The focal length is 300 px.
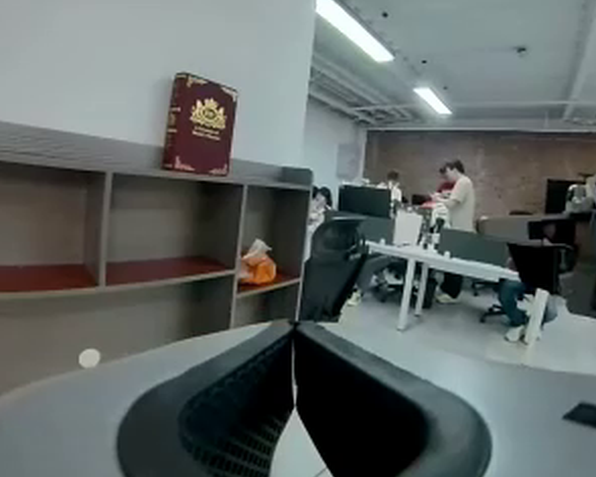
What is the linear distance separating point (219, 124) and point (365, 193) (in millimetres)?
2527

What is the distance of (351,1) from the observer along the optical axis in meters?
2.145

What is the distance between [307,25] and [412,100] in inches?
160.75

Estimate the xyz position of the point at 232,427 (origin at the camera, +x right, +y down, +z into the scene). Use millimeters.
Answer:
(-19, 56, 86)

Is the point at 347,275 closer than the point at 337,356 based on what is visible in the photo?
No

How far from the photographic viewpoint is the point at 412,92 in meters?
4.072

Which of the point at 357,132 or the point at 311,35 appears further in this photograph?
the point at 357,132

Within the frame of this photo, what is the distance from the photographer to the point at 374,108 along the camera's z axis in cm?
433.5

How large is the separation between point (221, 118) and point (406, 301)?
266.9 cm

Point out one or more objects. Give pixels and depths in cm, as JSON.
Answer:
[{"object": "small orange pack", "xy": [256, 260], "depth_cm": 82.8}]

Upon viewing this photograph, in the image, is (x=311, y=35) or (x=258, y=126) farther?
(x=311, y=35)

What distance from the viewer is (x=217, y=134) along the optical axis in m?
0.688

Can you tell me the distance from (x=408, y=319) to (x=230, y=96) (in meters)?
3.061

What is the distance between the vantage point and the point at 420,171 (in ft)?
16.630

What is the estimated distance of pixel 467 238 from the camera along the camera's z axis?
99.57 inches

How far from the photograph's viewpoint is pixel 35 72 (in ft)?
1.305

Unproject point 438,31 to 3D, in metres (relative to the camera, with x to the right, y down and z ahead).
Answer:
(1.452, -2.004, 2.456)

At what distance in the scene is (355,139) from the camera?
4.884 metres
